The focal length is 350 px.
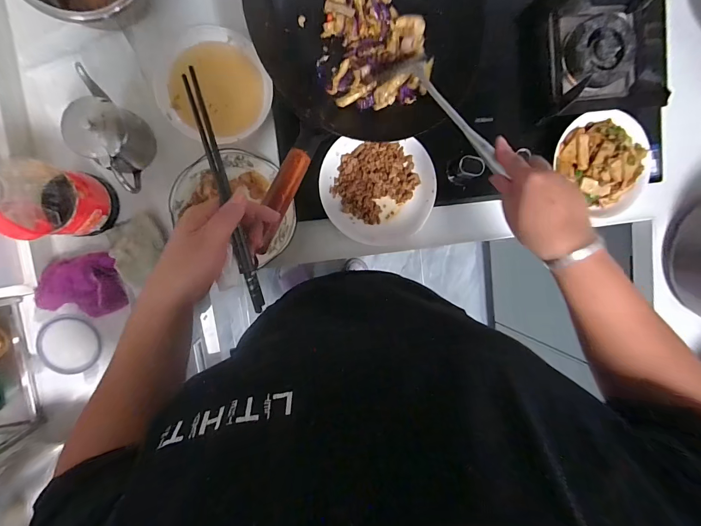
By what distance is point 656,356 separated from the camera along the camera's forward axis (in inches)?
12.97

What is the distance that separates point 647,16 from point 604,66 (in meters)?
0.118

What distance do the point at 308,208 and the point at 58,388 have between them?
56.1 cm

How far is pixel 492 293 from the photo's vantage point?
1.490 m

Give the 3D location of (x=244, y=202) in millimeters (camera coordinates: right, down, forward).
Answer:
(-103, -59, 336)

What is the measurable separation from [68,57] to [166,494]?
2.132ft

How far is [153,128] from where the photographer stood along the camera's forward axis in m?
0.577

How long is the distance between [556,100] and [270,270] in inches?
42.44

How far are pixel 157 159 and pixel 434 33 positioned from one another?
0.500 metres

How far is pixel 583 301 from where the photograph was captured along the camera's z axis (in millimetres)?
357

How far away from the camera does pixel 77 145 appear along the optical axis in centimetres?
48.1

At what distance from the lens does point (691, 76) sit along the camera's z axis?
30.75 inches

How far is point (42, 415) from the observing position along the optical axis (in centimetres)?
59.8

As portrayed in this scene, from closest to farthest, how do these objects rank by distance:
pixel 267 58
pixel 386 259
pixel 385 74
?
1. pixel 267 58
2. pixel 385 74
3. pixel 386 259

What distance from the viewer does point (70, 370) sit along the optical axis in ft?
2.014

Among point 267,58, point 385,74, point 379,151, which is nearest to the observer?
point 267,58

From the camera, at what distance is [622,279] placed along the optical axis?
343mm

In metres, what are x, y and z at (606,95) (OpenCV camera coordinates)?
(0.500, -0.327, 0.675)

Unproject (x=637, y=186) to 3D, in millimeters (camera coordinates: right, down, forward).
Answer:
(557, -148, 668)

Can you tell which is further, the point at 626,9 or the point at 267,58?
the point at 626,9

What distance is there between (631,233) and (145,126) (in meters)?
0.981

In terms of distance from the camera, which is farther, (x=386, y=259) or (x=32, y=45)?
(x=386, y=259)

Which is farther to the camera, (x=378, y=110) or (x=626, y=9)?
(x=626, y=9)
